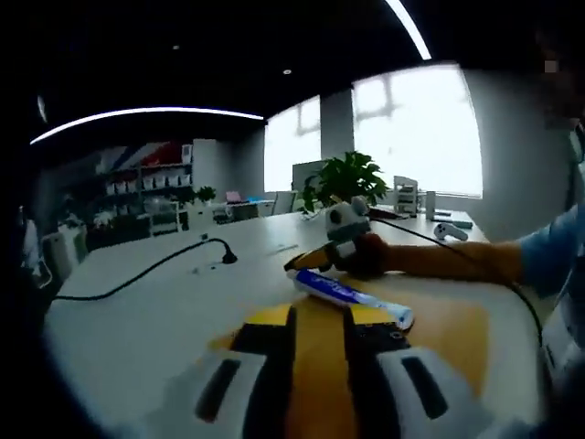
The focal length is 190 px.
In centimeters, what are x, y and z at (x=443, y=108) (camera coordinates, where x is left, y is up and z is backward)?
(-162.6, 145.2, -163.8)

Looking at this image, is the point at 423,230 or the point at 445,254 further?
the point at 423,230

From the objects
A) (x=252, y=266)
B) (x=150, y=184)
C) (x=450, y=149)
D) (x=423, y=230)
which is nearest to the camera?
(x=252, y=266)

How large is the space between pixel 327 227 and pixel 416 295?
0.203m

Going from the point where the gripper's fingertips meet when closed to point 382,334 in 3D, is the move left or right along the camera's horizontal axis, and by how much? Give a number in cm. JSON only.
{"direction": "right", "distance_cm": 3.7}

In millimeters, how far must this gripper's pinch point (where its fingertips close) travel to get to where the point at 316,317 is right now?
104

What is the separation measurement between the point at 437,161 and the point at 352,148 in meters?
1.243

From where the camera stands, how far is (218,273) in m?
0.357

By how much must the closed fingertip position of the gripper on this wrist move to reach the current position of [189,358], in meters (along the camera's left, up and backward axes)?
(0.126, -0.089, -0.011)

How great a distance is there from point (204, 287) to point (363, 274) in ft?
0.972

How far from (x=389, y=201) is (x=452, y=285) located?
217.7 centimetres

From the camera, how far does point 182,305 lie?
229 millimetres

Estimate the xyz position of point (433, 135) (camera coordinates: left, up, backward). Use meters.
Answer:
(-1.494, 1.107, -1.842)

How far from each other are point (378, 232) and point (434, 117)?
2145mm

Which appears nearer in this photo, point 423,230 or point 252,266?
point 252,266

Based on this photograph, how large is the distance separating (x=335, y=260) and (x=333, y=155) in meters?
2.876

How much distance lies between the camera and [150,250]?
1.583 ft

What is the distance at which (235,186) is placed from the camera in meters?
5.034

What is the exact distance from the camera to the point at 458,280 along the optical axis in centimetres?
27.6

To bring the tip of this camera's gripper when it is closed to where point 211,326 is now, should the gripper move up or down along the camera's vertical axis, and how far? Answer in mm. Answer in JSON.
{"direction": "down", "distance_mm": 78}

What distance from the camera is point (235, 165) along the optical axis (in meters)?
5.113

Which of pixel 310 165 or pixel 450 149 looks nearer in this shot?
pixel 450 149

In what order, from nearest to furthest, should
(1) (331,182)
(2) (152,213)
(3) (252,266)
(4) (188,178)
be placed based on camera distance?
(3) (252,266), (1) (331,182), (2) (152,213), (4) (188,178)

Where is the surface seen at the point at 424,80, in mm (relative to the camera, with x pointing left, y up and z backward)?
(-1487, 1931, -1674)

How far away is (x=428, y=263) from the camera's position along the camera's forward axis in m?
0.301

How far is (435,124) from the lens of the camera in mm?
1784

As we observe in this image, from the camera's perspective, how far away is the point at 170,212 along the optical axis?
6.990 ft
